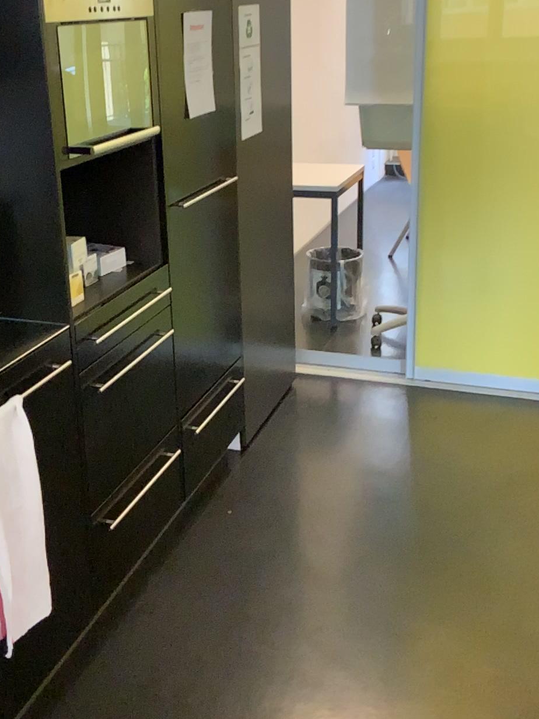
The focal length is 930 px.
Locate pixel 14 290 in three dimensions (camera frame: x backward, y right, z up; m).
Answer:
(-2.13, -0.59, 0.16)

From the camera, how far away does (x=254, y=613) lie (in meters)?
2.58

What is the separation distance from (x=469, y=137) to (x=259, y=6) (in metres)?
1.06

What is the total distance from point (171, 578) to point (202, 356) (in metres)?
0.70

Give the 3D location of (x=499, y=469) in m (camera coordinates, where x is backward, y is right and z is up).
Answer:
(-3.31, 0.79, -0.38)

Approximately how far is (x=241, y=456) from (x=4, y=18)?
1.90 m

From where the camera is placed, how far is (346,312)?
4.50m

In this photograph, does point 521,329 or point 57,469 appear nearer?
point 57,469

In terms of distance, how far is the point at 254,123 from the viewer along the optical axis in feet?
10.5

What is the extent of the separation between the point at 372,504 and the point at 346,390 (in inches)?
35.8

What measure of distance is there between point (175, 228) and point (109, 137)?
1.48 ft

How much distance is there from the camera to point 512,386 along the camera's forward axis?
3.95 m

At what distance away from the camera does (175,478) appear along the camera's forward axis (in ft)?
9.49

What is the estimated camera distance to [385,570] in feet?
9.08

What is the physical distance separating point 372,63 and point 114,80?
2.11 m

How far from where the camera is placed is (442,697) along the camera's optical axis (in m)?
2.30

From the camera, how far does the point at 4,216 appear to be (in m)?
2.07

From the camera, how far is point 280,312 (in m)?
3.78

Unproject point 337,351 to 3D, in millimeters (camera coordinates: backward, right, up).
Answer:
(-4359, 316, 39)
